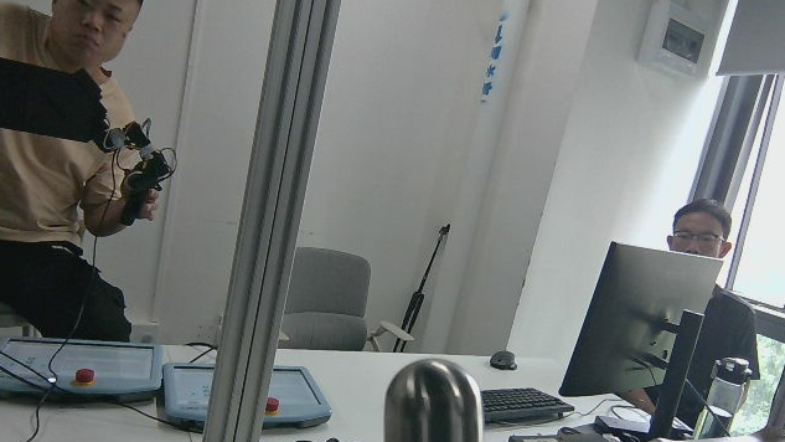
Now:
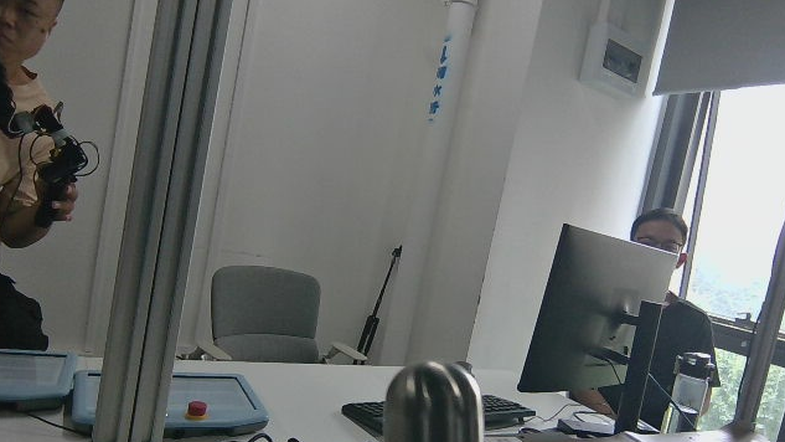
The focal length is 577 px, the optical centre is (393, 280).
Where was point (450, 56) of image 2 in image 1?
[505, 36]
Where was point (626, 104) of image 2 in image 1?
[685, 85]
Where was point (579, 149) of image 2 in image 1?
[632, 132]
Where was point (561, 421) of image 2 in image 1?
[598, 418]
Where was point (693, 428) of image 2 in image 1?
[726, 432]
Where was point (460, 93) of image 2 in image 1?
[513, 74]
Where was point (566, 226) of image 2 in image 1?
[613, 244]
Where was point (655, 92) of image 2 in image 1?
[717, 72]
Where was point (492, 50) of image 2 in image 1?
[547, 31]
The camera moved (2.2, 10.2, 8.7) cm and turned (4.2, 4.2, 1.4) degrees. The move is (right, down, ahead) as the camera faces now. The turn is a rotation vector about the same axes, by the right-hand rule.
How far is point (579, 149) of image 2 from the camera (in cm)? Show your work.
In image 1: (632, 132)
Lens distortion: small
Without the rotation = (632, 132) rotated by (-4.2, -4.2, -1.4) degrees = (577, 175)
Disparity in y = 175 - 149 = 26 px
Pixels from centre = 175 - 280 = -105 px
Depth = (focal length × move down - pixels from centre × move ahead) / disparity = (577 × 10.2 - (-105) × 8.7) / 26 = (5885.4 - (-913.5)) / 26 = 6798.9 / 26 = 261.5 cm
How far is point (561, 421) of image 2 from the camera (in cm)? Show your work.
In image 1: (598, 418)
Lens distortion: small
Without the rotation = (598, 418) rotated by (-4.2, -4.2, -1.4) degrees = (559, 455)
Disparity in y = 455 - 421 = 34 px
Pixels from centre = 455 - 280 = 175 px
Depth = (focal length × move down - pixels from centre × move ahead) / disparity = (577 × 10.2 - 175 × 8.7) / 34 = (5885.4 - 1522.5) / 34 = 4362.9 / 34 = 128.3 cm
